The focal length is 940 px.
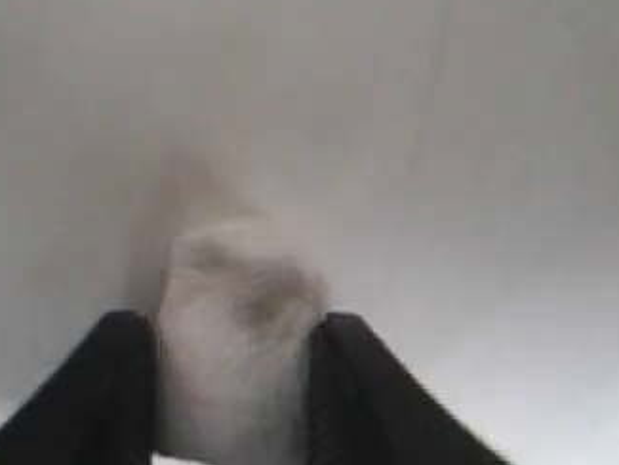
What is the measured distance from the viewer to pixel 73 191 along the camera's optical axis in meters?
0.125

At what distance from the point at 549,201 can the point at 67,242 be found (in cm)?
6.5

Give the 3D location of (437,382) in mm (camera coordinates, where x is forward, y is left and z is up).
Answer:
(133, -17, -20)

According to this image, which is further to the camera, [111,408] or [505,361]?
[505,361]

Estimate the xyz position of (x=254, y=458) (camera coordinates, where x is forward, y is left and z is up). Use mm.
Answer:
(120, 7, -28)

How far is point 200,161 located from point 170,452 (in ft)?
0.124

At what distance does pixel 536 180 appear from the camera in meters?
0.127

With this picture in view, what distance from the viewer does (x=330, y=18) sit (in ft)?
0.399

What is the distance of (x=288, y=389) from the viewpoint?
12.0 cm

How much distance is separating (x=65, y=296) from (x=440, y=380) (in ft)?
0.173

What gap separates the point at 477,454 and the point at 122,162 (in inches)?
2.47

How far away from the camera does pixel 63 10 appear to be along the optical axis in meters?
0.120

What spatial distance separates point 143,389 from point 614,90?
71 millimetres

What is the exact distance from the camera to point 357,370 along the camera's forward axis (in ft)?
0.328

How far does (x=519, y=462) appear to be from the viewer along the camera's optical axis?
0.446ft

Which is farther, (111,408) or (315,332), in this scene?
(315,332)

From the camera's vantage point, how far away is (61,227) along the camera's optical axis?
12.6cm

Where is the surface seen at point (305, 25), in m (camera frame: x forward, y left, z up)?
(0.122, 0.000, 0.027)

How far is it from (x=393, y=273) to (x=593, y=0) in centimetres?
4.3

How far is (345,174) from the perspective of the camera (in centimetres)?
12.6

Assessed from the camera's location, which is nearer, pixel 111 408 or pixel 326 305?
pixel 111 408
